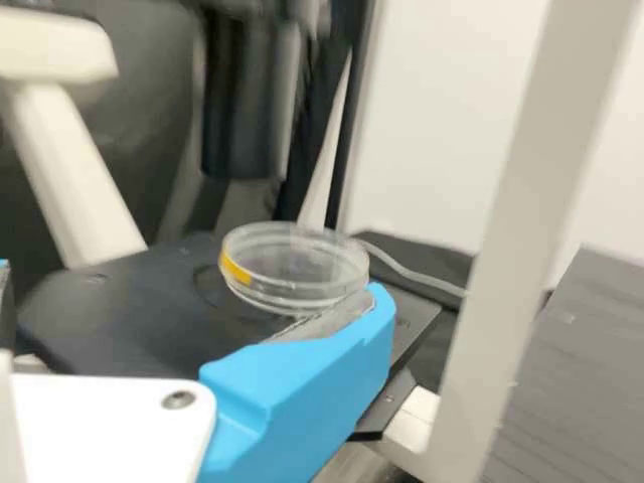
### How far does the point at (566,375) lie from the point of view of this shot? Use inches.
11.6in

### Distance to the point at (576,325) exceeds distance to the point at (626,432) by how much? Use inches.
4.8in

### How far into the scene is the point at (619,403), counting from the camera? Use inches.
10.8in

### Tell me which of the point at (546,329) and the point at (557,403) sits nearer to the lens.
The point at (557,403)

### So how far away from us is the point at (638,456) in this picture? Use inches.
9.1in

